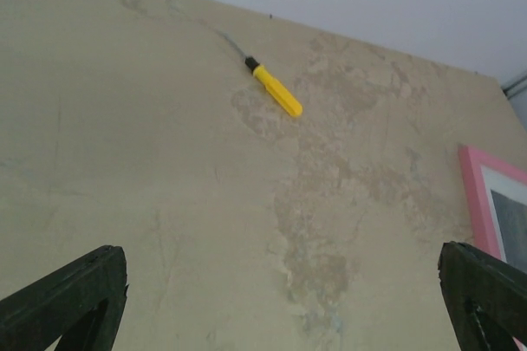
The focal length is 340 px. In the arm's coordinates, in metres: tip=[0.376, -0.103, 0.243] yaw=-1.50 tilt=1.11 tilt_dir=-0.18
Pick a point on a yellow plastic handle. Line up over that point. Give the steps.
Yellow plastic handle: at (278, 91)
Where the gripper would land: (161, 335)
Error right in the image ≈ 0.092 m
Error up in the image ≈ 0.276 m
Image right, in the arm's axes = (cos(yaw), sin(yaw)) = (cos(-1.50), sin(-1.50)) = (0.071, -0.997)
Image up, in the arm's axes = (-sin(yaw), cos(yaw)) = (0.997, 0.071)
Move = error right × image right + error up × image up = 0.092 × (0.071, -0.997) + 0.276 × (0.997, 0.071) = (0.282, -0.072) m
Goal = tip + move = (0.376, -0.103) + (0.282, -0.072) = (0.658, -0.175) m
Length of the move = √(0.282² + (-0.072)²) = 0.291 m
Lined up before the move (within 0.02 m)? 0.291 ≥ 0.02, so no
